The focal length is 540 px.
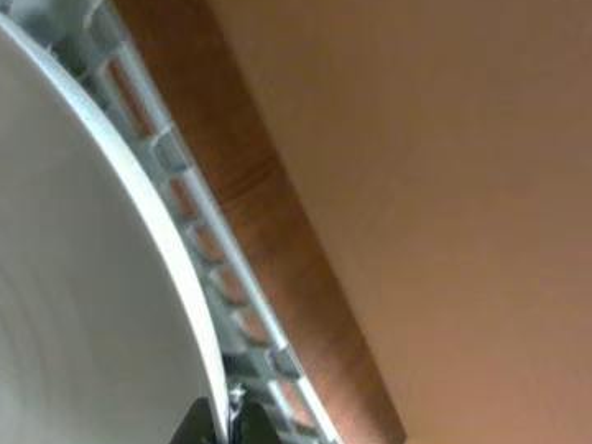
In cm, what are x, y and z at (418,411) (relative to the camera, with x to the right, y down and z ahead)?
(14.7, 23.3, 67.7)

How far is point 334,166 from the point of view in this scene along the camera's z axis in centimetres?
57.9

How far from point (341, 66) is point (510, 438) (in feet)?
1.440

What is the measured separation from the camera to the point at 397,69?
495 millimetres

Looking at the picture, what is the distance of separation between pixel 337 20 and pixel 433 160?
0.511ft

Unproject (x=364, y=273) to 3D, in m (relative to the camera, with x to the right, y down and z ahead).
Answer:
(0.075, 0.059, 0.625)

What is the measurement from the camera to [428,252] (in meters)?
0.565

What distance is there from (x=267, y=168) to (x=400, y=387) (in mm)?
316

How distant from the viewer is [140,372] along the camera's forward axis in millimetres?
102

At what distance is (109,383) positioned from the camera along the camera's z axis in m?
0.105

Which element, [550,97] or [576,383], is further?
[576,383]

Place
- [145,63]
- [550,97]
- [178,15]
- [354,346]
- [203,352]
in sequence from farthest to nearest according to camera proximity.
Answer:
[354,346], [178,15], [145,63], [550,97], [203,352]

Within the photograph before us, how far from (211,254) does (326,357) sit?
0.871 feet

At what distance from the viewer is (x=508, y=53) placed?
0.441 m

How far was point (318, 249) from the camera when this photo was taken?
25.00 inches

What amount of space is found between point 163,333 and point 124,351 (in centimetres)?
1.1

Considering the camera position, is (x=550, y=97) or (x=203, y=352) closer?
(x=203, y=352)

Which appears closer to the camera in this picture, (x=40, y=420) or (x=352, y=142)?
(x=40, y=420)

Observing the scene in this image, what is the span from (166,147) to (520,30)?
0.280m

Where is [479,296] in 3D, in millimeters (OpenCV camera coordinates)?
(178, 74, 557)

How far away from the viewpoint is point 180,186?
15.35 inches

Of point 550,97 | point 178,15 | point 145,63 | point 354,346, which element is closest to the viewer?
point 550,97

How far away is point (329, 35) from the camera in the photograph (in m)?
0.514
